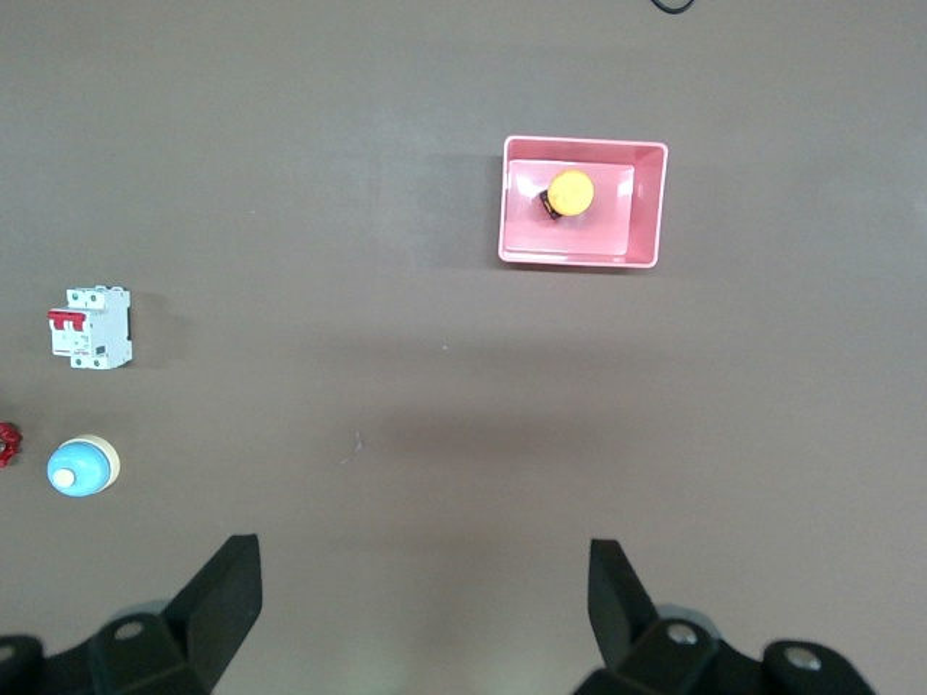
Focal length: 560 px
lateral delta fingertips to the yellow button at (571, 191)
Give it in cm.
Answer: Right 10.3 cm.
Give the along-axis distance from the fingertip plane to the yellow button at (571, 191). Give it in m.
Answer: ~0.335 m.
